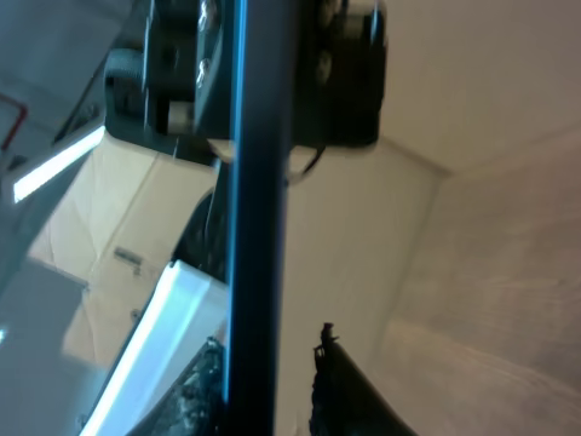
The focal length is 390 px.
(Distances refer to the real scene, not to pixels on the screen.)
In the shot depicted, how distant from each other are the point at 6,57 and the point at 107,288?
10.543 feet

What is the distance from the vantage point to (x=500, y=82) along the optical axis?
61.2 centimetres

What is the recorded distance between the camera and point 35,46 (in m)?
3.204

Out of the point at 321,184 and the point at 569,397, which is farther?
the point at 321,184

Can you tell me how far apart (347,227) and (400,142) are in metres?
0.241

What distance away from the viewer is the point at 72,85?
3.338 metres

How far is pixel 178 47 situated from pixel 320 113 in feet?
0.223

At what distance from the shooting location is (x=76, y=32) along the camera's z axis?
3.343 m

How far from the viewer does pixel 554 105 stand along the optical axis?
1.987 feet

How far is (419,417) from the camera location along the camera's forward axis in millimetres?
677

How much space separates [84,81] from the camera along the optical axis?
3.371 metres

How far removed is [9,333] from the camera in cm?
314.2

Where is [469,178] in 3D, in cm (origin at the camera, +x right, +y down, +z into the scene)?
(40.0, -8.8, 88.6)

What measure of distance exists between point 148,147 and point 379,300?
2.739ft

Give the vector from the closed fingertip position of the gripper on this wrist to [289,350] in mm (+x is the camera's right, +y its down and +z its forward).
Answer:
(0, 282, 845)

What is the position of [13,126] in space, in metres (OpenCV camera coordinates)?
(-2.262, -0.748, 3.144)

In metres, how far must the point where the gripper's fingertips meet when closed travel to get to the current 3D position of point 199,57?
0.112

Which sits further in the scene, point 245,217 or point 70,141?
point 70,141

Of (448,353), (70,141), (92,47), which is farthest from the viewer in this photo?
(92,47)

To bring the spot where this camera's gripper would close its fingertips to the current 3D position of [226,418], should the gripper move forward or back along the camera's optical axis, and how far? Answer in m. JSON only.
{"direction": "back", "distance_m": 0.032}

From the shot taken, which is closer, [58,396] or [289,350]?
[289,350]

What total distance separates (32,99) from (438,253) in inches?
141.15

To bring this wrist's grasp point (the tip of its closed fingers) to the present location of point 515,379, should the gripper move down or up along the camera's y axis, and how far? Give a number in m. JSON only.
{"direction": "down", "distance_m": 0.177}

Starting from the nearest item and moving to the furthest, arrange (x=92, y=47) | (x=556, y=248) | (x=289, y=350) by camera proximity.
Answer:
(x=556, y=248) < (x=289, y=350) < (x=92, y=47)

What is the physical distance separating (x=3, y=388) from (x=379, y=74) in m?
4.017

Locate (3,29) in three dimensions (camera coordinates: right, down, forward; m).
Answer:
(-2.284, -1.496, 3.046)

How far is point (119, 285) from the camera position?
91.7 centimetres
